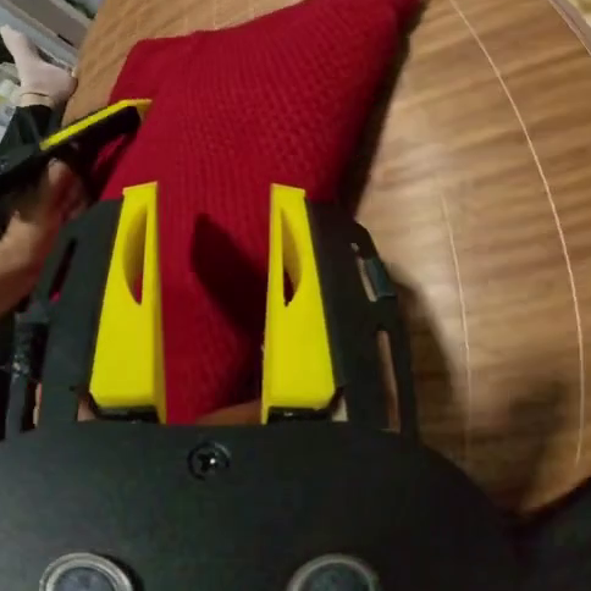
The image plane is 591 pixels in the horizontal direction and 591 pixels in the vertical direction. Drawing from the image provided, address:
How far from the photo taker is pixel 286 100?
0.180 meters

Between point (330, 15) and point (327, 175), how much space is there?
122 millimetres

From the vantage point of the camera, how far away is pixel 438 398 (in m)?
0.184

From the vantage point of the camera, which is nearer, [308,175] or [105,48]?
[308,175]

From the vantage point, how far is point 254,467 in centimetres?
5.4

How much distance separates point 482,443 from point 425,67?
24.0 centimetres

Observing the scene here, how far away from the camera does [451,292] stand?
0.189 m

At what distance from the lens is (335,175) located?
7.51 inches

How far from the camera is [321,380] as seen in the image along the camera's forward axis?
7.4 centimetres

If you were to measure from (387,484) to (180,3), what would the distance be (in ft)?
1.962

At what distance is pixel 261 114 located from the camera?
7.20 inches

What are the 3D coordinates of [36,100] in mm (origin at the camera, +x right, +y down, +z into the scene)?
(-524, -374, 470)

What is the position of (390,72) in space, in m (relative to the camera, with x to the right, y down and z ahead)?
(0.079, -0.159, 0.216)

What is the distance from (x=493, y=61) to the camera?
0.179 metres

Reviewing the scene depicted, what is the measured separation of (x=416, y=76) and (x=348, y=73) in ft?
0.205

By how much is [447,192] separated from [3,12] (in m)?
2.880

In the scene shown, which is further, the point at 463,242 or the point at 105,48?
the point at 105,48

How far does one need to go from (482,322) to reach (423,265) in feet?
0.156

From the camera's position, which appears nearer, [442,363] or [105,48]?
[442,363]

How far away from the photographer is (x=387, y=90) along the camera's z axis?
8.50 inches

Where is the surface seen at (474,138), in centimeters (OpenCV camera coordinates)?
(11.7, -8.8, 18.6)
